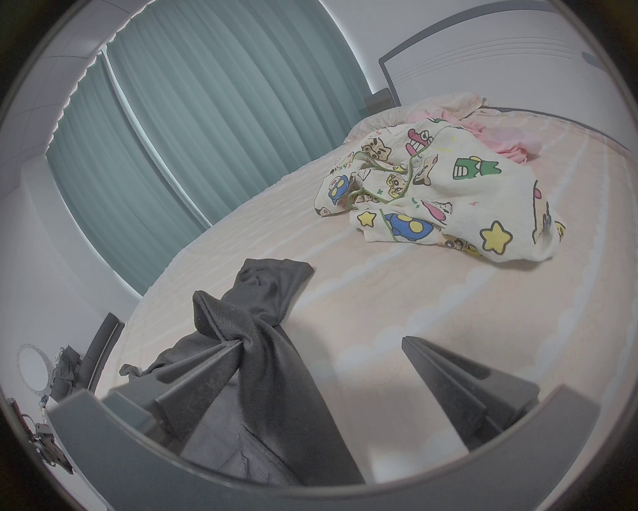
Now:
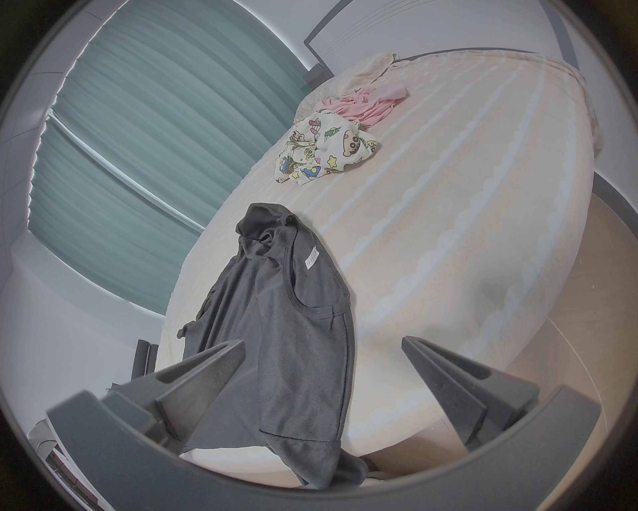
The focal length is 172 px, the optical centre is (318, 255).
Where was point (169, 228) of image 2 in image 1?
[175, 212]
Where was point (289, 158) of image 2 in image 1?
[353, 180]
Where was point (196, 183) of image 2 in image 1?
[218, 174]
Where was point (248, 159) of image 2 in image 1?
[281, 168]
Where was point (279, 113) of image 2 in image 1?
[329, 129]
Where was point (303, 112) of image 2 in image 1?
[360, 133]
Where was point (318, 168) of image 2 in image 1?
[428, 226]
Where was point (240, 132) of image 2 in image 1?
[281, 136]
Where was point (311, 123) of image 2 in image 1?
[411, 135]
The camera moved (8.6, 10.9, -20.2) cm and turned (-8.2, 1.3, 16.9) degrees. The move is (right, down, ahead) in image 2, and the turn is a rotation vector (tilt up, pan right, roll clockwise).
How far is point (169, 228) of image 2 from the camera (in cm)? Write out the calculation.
Same point in image 1: (175, 212)
Lens distortion: too large to triangulate
Depth by eye ≈ 139.6 cm
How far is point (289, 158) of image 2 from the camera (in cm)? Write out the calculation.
Same point in image 1: (353, 180)
Lens distortion: too large to triangulate
Depth by eye ≈ 42.8 cm
